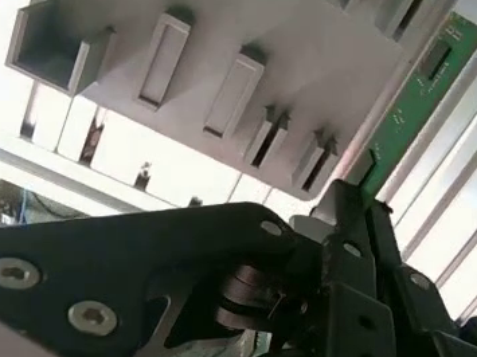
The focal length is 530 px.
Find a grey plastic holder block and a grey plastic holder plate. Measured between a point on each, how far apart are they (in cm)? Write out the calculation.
Grey plastic holder block: pixel (169, 36), depth: about 30.9 cm
Grey plastic holder plate: pixel (274, 43), depth: about 32.2 cm
Difference across the image: about 6.0 cm
Depth difference = 32.2 - 30.9 = 1.3 cm
Distance = sqrt(difference across the image^2 + depth difference^2) = sqrt(6.0^2 + 1.3^2) = 6.1 cm
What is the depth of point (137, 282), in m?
0.09
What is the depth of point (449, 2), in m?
0.32
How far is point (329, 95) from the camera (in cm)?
34.1
